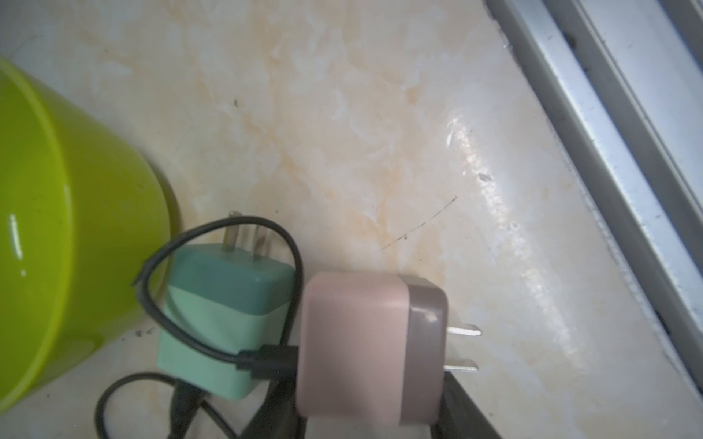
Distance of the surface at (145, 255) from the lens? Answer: It's about 9.0 centimetres away.
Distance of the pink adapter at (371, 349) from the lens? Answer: It's about 7.0 centimetres away.
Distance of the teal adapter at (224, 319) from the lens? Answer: It's about 8.5 centimetres away.
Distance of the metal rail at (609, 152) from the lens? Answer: It's about 9.0 centimetres away.
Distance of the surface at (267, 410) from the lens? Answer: It's about 6.7 centimetres away.
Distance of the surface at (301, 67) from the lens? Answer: It's about 10.9 centimetres away.
